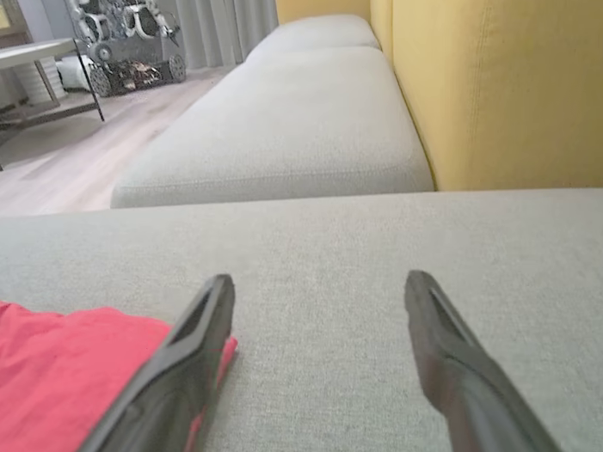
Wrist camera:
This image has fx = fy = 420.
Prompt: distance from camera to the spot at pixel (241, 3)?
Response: Roughly 142.9 inches.

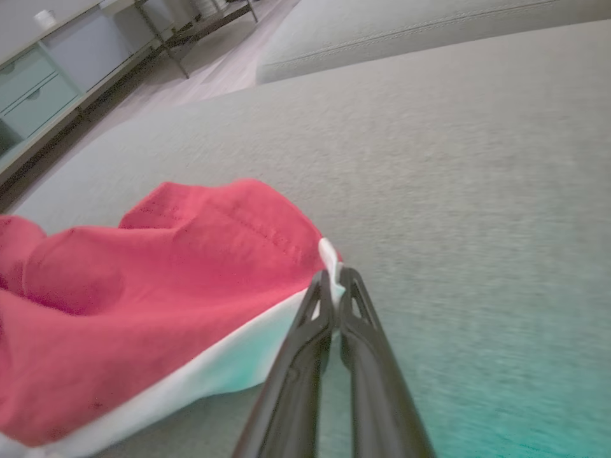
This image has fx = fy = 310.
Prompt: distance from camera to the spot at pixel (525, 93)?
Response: Roughly 6.7 inches.

